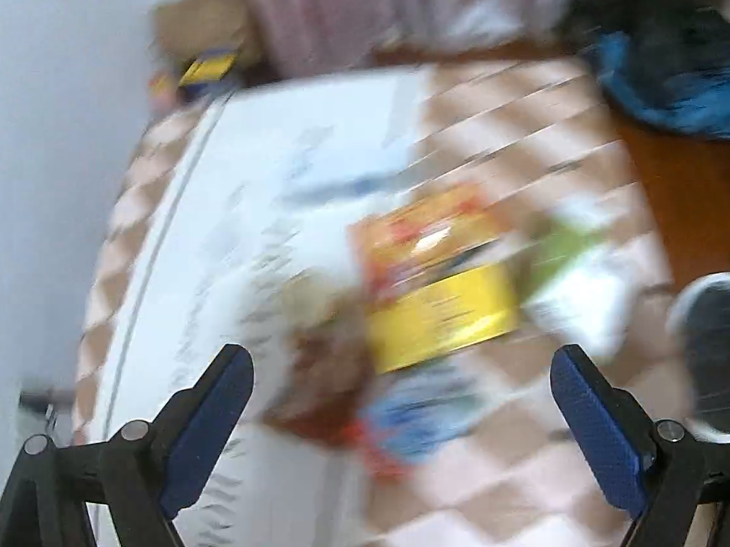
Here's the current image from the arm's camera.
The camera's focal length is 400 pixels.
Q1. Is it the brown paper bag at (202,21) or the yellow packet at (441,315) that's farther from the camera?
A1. The brown paper bag

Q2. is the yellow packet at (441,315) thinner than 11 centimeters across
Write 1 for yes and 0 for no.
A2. 1

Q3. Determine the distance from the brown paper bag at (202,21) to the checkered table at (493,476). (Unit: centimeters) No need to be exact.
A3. 113 centimeters

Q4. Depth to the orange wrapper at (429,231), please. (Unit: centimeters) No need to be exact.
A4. 30 centimeters

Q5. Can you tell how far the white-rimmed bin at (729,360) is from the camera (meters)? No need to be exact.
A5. 0.42 meters

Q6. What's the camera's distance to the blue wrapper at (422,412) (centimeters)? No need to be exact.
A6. 25 centimeters

